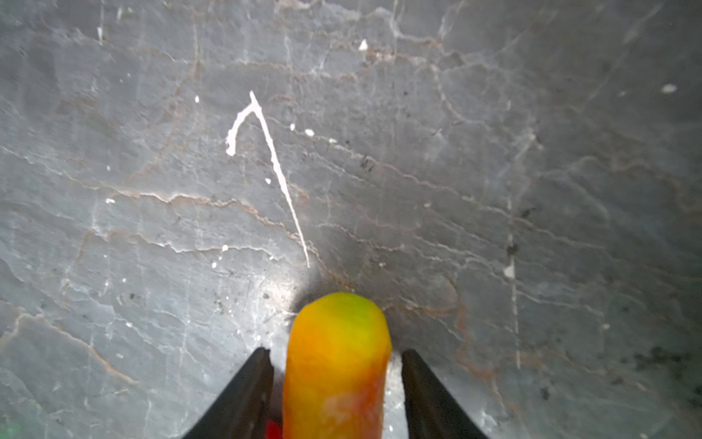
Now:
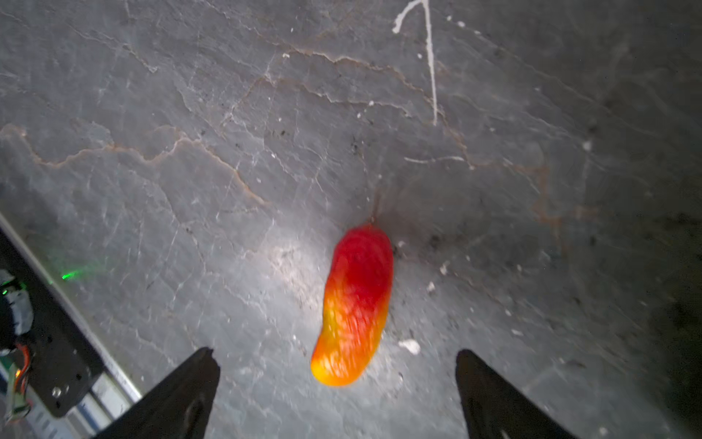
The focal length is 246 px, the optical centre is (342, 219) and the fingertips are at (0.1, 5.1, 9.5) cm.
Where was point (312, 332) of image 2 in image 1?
out of view
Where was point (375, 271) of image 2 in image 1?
out of view
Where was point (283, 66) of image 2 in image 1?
[110, 214]
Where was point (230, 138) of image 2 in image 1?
[74, 308]
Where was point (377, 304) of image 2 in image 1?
out of view
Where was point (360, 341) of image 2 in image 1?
out of view
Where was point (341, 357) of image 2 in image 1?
out of view
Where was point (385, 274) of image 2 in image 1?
out of view
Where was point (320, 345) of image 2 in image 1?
out of view
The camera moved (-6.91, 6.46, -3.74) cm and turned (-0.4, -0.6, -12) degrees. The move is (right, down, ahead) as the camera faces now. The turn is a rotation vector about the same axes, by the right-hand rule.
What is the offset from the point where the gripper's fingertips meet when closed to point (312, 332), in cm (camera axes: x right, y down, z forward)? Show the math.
In image 1: out of view, so can't triangulate
Depth by eye ~ 17.1 cm
Right of the camera ~ -2.1 cm
Down from the camera ~ 7.3 cm
From the fingertips = (right, down, depth) - fingertips = (-2.1, 7.3, 17.1) - (0.1, 5.1, 9.5) = (-2.2, 2.2, 7.6) cm
Between the fingers? no
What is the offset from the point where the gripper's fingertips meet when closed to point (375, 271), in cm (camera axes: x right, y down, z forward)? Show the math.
In image 1: out of view, so can't triangulate
Depth by eye ~ 12.1 cm
Right of the camera ~ 1.6 cm
Down from the camera ~ 2.4 cm
From the fingertips = (right, down, depth) - fingertips = (1.6, 2.4, 12.1) - (0.1, 5.1, 9.5) = (1.5, -2.7, 2.6) cm
Between the fingers? no
